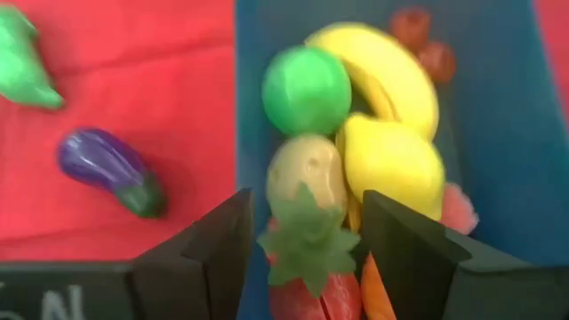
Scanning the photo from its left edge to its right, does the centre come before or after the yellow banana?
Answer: Before.
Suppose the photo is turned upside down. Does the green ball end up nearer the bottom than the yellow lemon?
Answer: Yes.
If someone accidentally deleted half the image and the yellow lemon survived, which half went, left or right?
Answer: Left.
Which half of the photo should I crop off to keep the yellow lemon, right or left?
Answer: Left.
